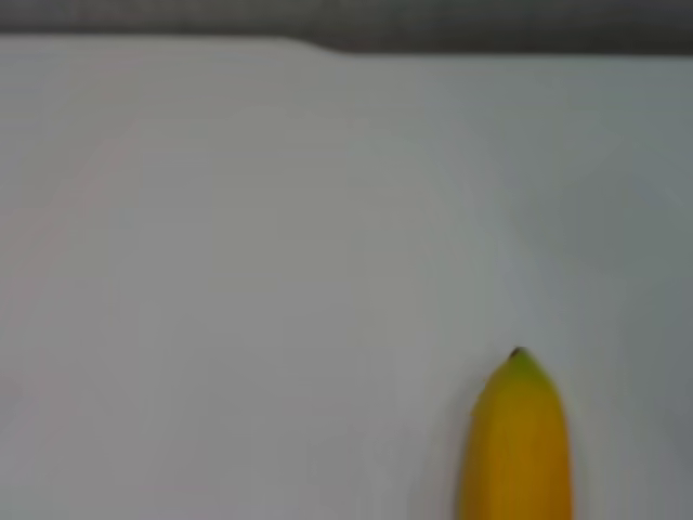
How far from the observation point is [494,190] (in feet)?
1.324

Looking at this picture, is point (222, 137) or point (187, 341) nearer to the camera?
point (187, 341)

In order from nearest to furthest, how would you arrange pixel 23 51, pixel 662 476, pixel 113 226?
pixel 662 476 < pixel 113 226 < pixel 23 51

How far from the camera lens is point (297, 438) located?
289 millimetres

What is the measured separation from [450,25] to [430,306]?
277mm

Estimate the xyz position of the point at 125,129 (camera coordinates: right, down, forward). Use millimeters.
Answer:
(-138, -86, 429)

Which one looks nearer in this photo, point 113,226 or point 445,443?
point 445,443

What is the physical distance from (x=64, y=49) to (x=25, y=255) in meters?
0.203

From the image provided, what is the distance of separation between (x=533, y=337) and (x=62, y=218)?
0.264 metres

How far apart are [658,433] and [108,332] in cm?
26.2

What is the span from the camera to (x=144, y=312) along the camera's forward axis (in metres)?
0.333

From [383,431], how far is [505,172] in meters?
0.199

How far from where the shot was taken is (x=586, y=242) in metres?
0.374

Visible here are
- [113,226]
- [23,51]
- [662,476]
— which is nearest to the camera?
[662,476]

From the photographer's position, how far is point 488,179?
410 mm

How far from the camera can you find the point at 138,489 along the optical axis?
274mm

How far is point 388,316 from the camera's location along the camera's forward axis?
1.097 ft

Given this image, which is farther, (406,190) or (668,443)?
(406,190)

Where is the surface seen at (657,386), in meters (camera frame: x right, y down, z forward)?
(0.151, 0.058, 0.315)

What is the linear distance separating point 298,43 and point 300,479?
0.347m

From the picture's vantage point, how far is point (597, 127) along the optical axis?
0.452 meters

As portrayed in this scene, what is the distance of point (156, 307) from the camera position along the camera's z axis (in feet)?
1.099

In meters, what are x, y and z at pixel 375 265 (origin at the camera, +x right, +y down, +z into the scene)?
(0.020, 0.002, 0.359)
